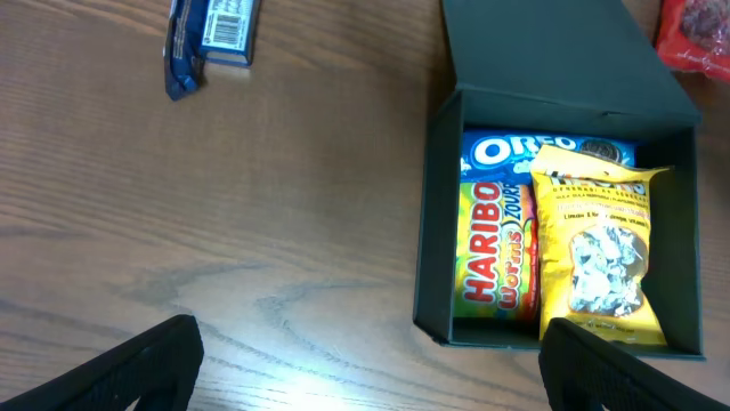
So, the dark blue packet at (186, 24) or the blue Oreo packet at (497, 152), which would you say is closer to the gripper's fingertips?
The blue Oreo packet
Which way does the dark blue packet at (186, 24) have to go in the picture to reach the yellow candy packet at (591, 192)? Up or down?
Down
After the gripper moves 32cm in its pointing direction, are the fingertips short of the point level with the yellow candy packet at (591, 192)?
No
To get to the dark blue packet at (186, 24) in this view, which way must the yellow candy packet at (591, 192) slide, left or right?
Left
